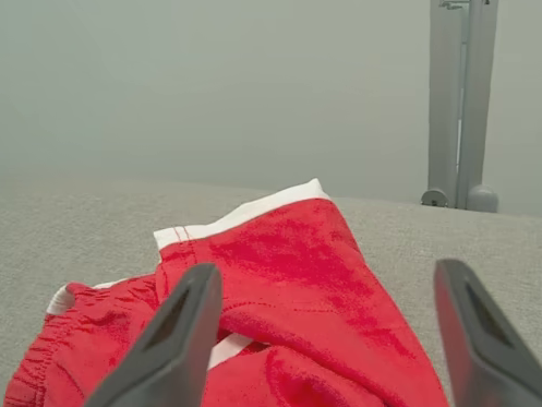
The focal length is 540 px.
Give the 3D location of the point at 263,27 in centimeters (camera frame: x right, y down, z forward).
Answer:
(-0.8, -23.3, 73.0)

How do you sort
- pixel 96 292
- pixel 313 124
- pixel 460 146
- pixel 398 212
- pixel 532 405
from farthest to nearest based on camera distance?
1. pixel 313 124
2. pixel 460 146
3. pixel 398 212
4. pixel 96 292
5. pixel 532 405

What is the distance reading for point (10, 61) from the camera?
967 millimetres

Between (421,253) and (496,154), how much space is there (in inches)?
15.41

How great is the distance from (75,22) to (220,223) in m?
0.685

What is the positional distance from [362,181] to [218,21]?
297 millimetres

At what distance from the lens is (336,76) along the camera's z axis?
715 mm

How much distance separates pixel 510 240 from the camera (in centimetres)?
36.2

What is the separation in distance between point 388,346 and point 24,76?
3.011 feet

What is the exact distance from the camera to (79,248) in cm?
41.3

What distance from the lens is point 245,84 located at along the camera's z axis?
781 mm

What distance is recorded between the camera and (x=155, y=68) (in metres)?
0.837

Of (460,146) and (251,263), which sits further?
(460,146)

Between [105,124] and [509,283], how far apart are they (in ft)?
2.548

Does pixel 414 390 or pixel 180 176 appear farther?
pixel 180 176

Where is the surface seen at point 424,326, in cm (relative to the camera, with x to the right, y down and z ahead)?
(8.3, 6.7, 28.2)

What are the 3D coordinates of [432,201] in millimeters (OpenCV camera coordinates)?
(225, -3, 733)

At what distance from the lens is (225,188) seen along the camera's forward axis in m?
0.507

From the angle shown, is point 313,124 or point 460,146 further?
point 313,124

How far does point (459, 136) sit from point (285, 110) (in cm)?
24.3

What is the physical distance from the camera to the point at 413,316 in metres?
0.290

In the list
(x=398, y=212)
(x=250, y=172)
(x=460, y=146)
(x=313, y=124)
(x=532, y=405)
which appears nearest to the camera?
(x=532, y=405)

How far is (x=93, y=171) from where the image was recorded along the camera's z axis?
1000mm
